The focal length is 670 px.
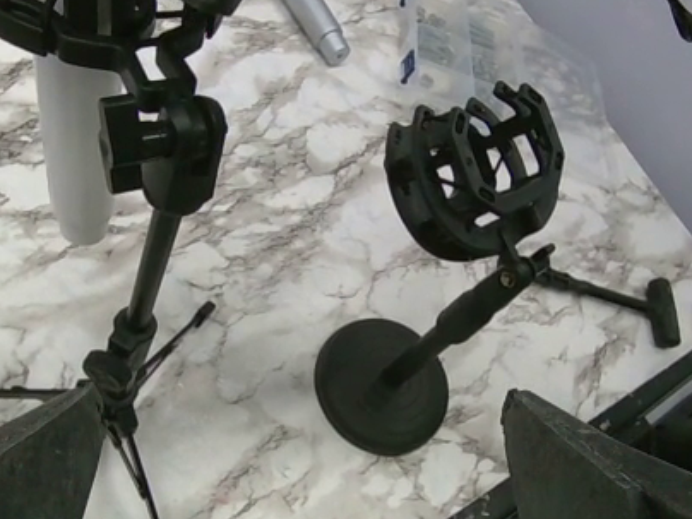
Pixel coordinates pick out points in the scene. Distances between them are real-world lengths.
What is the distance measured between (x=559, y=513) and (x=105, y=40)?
179mm

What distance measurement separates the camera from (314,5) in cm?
67.9

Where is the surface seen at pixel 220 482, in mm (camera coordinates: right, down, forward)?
(-84, 149, 435)

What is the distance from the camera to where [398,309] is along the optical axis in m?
0.568

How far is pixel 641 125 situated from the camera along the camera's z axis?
0.852 meters

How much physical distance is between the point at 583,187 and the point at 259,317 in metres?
0.426

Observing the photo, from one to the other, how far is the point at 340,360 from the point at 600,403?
261 millimetres

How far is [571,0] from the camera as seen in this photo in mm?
882

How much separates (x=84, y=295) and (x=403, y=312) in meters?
0.254

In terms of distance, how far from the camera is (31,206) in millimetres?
484

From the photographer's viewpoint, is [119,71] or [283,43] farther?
[283,43]

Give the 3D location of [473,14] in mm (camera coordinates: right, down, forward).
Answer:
(151, -289, 827)

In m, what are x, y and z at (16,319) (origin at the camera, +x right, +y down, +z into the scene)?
(-0.220, 0.040, 0.437)

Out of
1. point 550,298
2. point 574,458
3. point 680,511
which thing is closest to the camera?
point 680,511

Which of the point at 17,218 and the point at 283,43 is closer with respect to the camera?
the point at 17,218

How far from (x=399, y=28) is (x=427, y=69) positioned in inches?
2.55

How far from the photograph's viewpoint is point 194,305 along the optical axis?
1.621 ft

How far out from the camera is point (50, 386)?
1.391 ft

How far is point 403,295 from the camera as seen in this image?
1.895 feet

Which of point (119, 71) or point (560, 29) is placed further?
point (560, 29)

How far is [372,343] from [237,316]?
107mm

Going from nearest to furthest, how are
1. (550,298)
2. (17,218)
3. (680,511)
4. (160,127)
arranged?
(680,511), (160,127), (17,218), (550,298)

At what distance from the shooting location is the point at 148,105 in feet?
0.658
